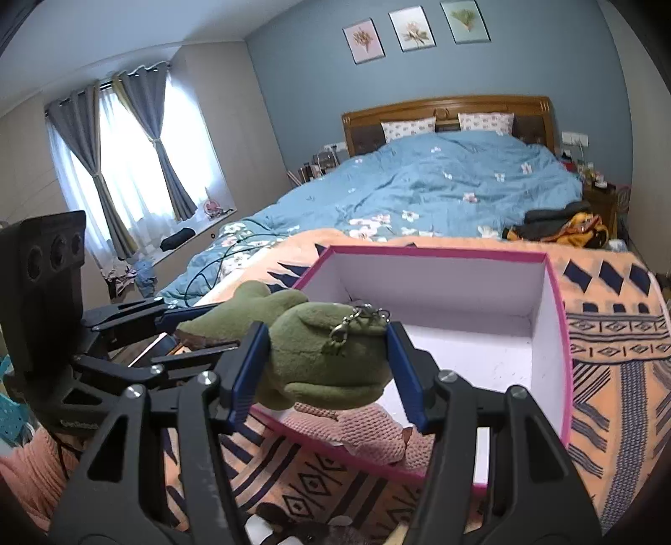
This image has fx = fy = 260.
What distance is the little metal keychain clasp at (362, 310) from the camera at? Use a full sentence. In camera coordinates, the little metal keychain clasp at (362, 310) has a depth of 11.2cm.
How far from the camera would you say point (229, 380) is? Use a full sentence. The z-distance from the camera to point (229, 380) is 7.5cm.
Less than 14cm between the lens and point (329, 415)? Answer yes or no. No.
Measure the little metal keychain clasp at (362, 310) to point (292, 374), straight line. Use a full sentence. The distance from the little metal keychain clasp at (362, 310) to point (292, 374) is 4.2cm.
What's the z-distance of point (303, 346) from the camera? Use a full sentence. Measured from the camera, point (303, 346) is 10.5cm away.
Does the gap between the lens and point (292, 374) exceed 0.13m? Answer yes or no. No.
